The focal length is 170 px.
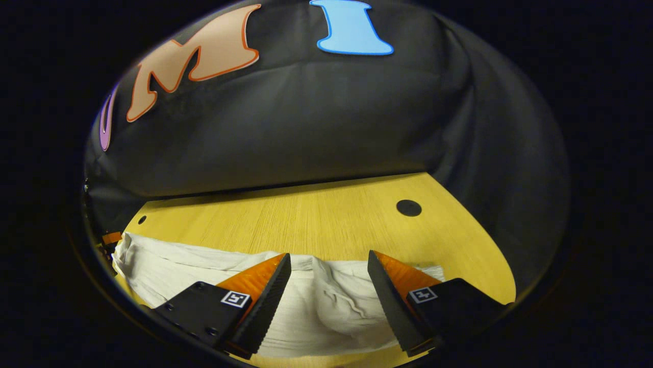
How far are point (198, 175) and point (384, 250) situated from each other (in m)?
0.441

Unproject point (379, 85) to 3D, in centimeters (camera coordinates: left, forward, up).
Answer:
(-9.9, 24.3, 22.3)

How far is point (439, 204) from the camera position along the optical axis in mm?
319

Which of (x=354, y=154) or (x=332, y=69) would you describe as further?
(x=354, y=154)

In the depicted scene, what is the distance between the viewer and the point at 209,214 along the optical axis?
1.122 feet

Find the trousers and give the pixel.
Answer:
(173, 271)

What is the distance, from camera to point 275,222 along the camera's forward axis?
0.333m

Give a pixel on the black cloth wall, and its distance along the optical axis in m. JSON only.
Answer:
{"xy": [306, 117], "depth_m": 0.272}

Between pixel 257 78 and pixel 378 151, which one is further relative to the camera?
pixel 378 151

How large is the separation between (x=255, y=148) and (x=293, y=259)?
0.785 ft

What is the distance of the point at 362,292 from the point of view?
0.588ft

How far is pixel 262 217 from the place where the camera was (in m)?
0.345

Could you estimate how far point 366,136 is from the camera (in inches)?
12.31

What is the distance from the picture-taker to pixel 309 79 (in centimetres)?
22.6

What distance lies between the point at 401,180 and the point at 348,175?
151mm

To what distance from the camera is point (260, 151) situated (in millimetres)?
298

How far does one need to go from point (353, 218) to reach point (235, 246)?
9.78 inches

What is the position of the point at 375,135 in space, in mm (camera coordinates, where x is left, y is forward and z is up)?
(-100, 314, 123)

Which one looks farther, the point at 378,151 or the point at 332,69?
the point at 378,151
